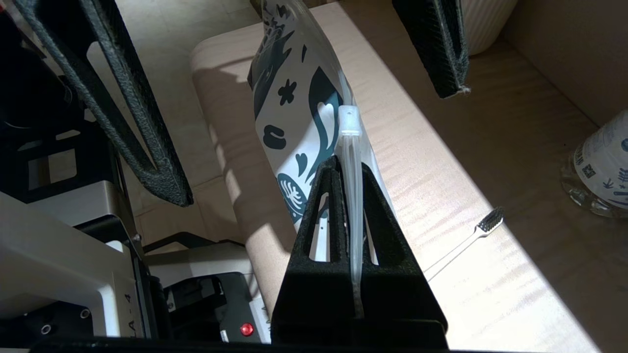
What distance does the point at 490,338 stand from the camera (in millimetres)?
216

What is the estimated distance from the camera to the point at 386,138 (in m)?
0.308

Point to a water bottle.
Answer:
(605, 161)

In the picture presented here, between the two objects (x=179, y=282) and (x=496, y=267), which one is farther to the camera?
(x=179, y=282)

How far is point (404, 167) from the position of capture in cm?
29.0

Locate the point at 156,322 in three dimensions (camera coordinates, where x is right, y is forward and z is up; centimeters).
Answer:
(-18.6, 36.6, -17.1)

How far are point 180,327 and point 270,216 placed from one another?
59.5 centimetres

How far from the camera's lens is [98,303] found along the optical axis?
29.9 centimetres

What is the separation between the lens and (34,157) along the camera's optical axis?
420 mm

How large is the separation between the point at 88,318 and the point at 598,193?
0.474m

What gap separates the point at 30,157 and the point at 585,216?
625mm

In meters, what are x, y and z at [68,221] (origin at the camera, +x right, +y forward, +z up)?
(-0.291, 0.371, -0.054)

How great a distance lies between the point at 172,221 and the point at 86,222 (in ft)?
2.396

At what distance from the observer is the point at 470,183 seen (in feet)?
0.917

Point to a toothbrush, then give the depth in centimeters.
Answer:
(466,245), 25.0 centimeters

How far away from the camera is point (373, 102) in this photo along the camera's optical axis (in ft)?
1.085

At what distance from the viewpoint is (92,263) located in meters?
0.292

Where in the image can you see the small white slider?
(350, 120)

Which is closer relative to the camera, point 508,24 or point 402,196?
point 402,196
